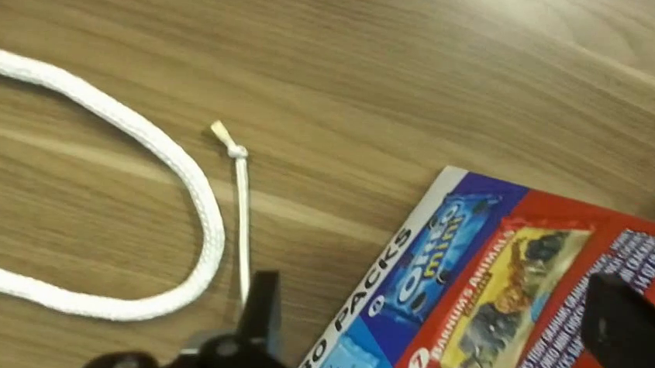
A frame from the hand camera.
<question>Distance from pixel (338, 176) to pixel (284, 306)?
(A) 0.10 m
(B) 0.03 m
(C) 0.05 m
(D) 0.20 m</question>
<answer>(A)</answer>
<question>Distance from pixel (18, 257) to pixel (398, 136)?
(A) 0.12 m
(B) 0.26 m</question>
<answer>(B)</answer>
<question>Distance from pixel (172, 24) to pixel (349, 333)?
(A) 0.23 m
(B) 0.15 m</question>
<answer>(A)</answer>
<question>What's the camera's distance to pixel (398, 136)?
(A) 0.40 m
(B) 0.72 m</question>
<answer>(A)</answer>
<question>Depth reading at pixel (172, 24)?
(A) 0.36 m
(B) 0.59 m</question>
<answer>(A)</answer>
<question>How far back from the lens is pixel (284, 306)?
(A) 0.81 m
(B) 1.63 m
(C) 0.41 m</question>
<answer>(C)</answer>
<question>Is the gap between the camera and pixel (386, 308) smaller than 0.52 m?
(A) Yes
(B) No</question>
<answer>(A)</answer>
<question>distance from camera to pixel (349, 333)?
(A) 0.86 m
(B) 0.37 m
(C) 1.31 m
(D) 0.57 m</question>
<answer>(B)</answer>
